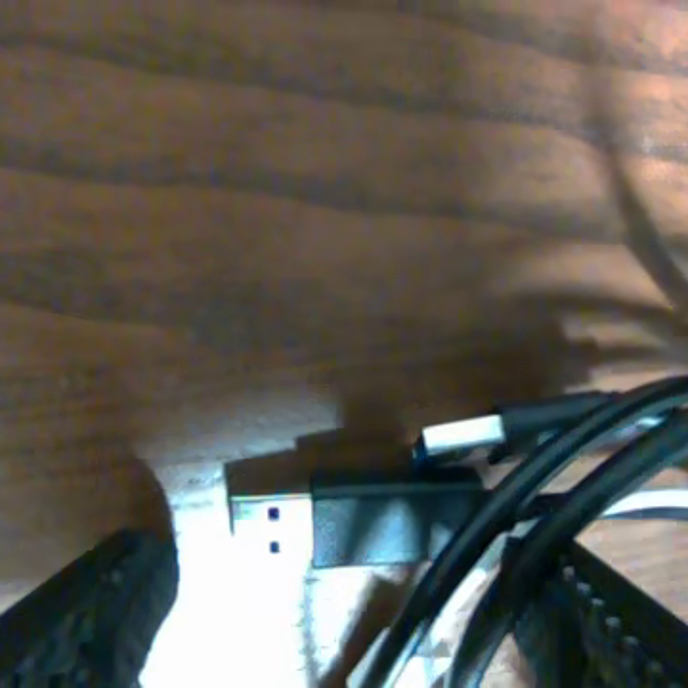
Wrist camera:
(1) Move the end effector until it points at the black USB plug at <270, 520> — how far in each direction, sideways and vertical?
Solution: 0.010 m to the left, 0.004 m up
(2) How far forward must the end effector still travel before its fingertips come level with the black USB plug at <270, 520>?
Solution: 0.005 m
